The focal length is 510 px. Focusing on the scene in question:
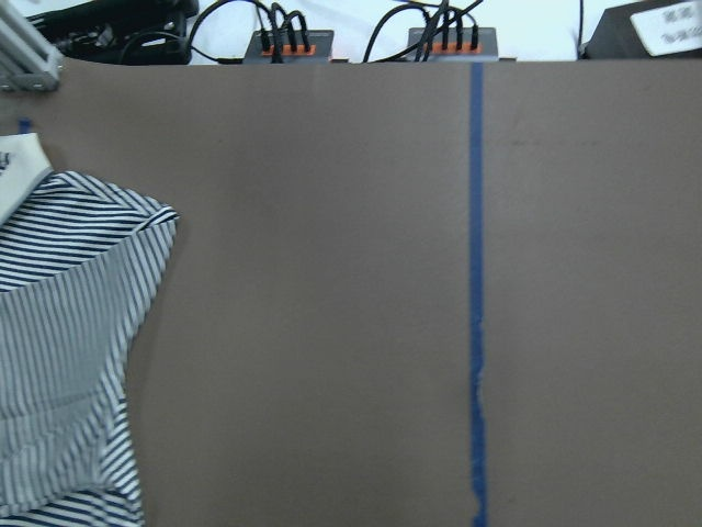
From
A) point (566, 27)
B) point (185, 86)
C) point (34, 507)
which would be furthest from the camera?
point (566, 27)

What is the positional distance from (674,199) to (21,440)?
0.523m

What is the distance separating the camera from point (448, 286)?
1.250 feet

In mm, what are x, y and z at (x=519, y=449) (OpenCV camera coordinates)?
(113, 127, 344)

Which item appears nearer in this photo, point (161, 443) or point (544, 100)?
point (161, 443)

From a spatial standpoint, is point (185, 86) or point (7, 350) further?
point (185, 86)

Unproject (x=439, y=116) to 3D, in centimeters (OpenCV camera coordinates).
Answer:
(7.2, -12.1, 42.2)

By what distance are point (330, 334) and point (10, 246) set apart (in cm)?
28.6

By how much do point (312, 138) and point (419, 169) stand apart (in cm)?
9.5

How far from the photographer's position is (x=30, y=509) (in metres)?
0.362

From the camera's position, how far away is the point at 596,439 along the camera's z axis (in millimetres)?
340

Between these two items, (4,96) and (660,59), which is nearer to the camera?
(660,59)

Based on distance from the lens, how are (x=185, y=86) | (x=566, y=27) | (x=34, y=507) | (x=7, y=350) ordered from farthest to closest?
(x=566, y=27), (x=185, y=86), (x=7, y=350), (x=34, y=507)

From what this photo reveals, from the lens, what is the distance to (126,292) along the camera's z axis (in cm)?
40.6

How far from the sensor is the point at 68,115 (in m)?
0.462

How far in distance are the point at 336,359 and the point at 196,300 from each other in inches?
4.74

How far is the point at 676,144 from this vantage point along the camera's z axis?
39.5 centimetres

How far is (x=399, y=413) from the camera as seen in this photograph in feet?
1.175

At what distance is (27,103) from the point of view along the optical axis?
0.469 metres

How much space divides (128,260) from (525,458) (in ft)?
1.099

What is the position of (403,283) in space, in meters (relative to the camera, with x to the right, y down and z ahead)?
(0.038, 0.017, 0.385)

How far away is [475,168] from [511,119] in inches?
2.11

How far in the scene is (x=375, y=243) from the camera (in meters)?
0.396
